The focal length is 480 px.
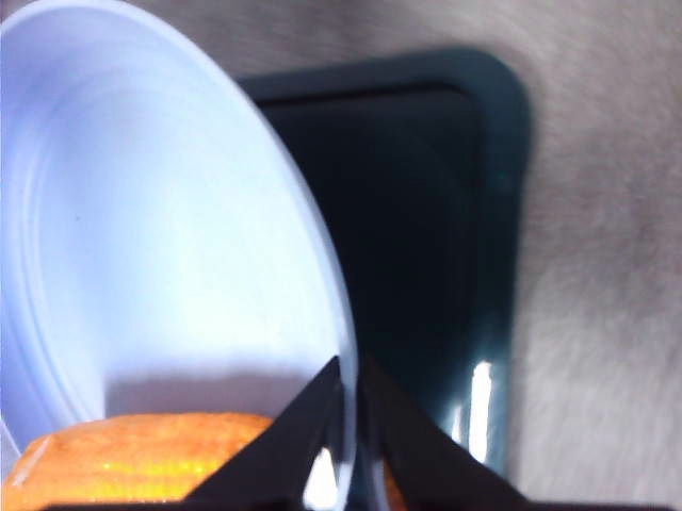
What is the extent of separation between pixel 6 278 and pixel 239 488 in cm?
18.3

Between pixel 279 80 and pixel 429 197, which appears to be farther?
pixel 279 80

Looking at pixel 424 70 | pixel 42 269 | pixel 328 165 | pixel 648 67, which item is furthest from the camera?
pixel 42 269

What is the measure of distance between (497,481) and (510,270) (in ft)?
0.274

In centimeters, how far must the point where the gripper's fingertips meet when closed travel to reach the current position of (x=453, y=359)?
4.5

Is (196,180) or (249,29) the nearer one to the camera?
(196,180)

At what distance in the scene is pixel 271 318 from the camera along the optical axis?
0.479 feet

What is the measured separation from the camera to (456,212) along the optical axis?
5.97 inches

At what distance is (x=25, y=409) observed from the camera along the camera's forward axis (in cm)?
19.8

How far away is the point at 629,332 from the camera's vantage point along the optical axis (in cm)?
13.4

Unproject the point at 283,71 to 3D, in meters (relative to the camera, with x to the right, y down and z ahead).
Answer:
(-0.025, -0.069, 0.182)

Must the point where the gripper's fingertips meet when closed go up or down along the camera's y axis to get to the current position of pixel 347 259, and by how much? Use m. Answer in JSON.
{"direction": "up", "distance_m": 0.028}

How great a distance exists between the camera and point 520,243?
14.1cm

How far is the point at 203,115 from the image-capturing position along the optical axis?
140 mm

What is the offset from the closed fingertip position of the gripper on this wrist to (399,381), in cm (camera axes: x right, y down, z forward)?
(1.6, 1.4, 4.1)

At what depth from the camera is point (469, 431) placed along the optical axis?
153mm

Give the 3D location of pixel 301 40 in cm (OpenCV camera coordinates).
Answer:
(-1.8, -8.0, 18.1)

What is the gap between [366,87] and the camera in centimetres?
16.3

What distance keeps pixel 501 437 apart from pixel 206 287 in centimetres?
10.5

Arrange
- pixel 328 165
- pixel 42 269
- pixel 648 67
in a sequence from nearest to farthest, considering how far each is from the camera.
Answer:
pixel 648 67 < pixel 328 165 < pixel 42 269

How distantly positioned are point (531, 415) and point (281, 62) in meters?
0.152

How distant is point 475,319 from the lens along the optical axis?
149 mm

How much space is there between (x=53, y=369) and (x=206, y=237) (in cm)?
10.7

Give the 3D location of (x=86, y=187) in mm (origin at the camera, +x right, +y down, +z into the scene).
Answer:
(-95, -24, 174)

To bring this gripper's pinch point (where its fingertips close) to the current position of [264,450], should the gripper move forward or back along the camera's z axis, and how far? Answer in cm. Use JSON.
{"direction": "back", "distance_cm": 4.7}

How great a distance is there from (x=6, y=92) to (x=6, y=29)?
2.9cm

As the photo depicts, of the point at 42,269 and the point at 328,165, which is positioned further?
the point at 42,269
